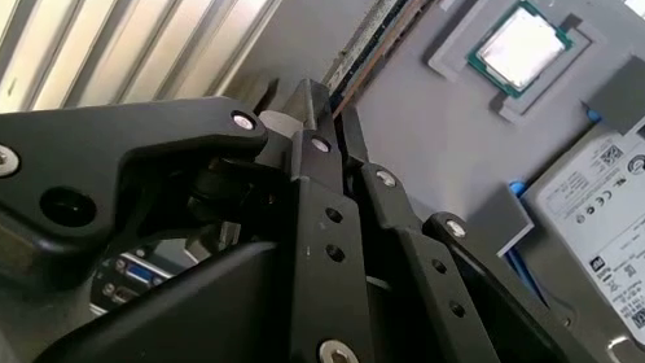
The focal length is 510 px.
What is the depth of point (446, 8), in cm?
24.5
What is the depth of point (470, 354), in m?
0.07
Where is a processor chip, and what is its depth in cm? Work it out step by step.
Pixel: (522, 46)
Edges: (492, 80), (546, 20)
Size in pixels = √((546 - 492)² + (80 - 20)²) = 81 px
Physical size ≈ 3.6 cm
Distance from the camera = focal length × physical size / size in pixels = 510 × 3.6 / 81 = 22.7 cm
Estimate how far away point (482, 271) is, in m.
0.10
